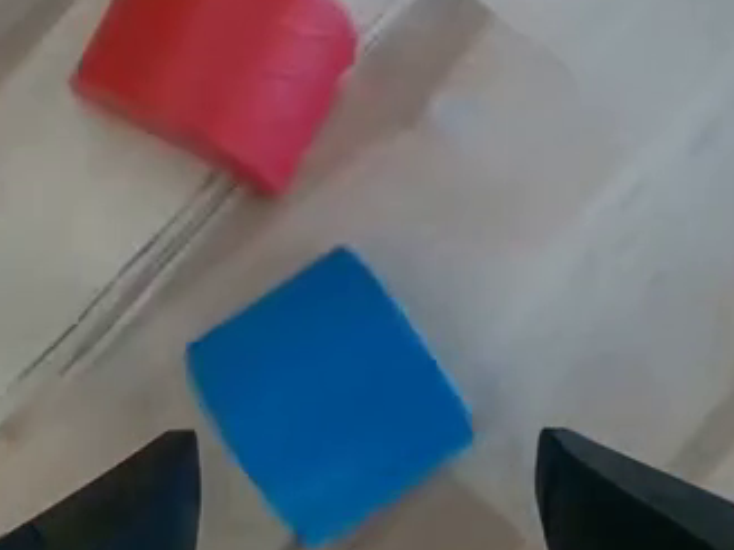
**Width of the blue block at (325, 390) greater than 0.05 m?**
No

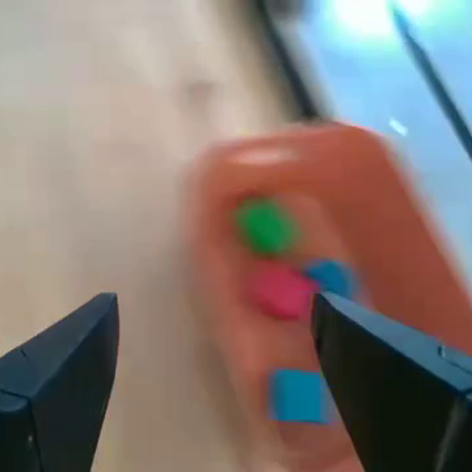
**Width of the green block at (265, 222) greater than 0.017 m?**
Yes

